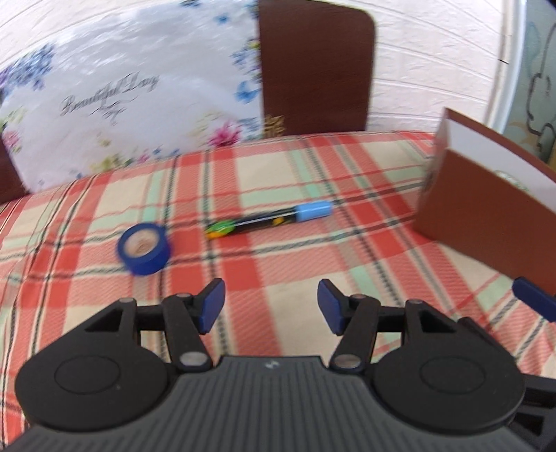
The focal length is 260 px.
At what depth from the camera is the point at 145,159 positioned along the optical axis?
0.386m

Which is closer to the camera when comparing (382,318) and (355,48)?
(382,318)

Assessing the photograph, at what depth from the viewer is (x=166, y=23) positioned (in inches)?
10.07

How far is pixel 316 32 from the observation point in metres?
0.322

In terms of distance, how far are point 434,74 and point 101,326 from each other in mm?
667

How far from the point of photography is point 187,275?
0.225 metres

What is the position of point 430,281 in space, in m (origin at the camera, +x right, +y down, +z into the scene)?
(0.153, 0.055, 0.224)

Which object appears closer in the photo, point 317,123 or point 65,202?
point 65,202

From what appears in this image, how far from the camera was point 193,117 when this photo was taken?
1.202ft

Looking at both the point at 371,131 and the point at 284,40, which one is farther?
the point at 371,131

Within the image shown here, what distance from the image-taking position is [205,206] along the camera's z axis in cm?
29.1

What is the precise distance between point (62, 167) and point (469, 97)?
0.945m

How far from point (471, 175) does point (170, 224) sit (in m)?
0.313

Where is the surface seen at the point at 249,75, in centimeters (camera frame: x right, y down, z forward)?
(-4.3, -22.8, 34.7)

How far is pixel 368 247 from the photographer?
25.5 cm

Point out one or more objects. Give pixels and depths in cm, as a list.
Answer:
- brown box [487,208]: 19.4 cm
- black marker [269,220]: 26.6 cm

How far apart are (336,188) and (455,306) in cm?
20.0

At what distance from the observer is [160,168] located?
0.349 metres
